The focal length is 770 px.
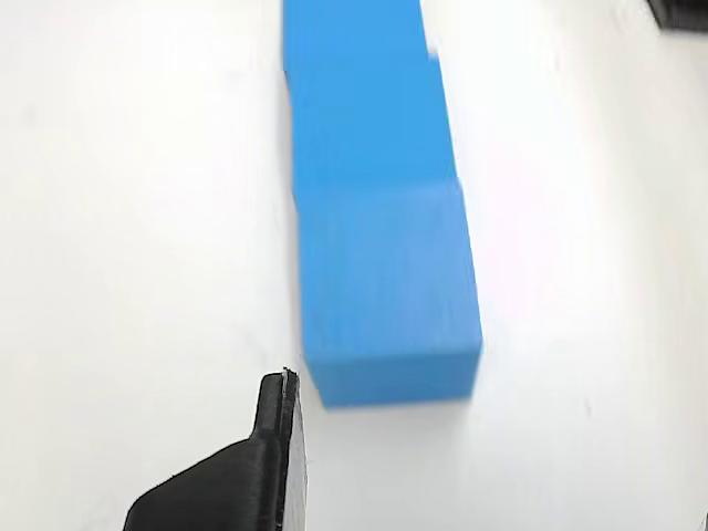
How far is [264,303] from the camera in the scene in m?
0.271

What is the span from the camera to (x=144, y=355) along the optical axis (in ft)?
0.867

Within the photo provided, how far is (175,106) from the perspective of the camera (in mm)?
309

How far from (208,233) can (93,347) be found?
6.2cm

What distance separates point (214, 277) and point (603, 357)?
14.4cm

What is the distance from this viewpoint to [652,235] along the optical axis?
27.7 centimetres

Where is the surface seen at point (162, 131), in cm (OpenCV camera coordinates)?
(-8.9, -5.7, 30.4)

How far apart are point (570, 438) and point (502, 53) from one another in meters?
0.166

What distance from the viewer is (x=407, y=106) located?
0.240 meters

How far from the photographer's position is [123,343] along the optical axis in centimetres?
26.6

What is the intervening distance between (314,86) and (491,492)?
0.146 meters

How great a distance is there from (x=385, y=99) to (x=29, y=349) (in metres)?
0.164

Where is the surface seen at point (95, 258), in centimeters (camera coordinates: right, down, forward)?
(-10.9, -0.4, 28.1)

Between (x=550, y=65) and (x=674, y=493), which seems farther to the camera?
(x=550, y=65)

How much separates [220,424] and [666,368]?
15.9 centimetres

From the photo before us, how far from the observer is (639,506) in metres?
0.235

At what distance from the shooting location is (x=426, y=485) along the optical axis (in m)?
0.243

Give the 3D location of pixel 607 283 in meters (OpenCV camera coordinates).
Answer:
(0.086, 0.006, 0.269)

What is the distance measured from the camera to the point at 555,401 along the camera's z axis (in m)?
0.252
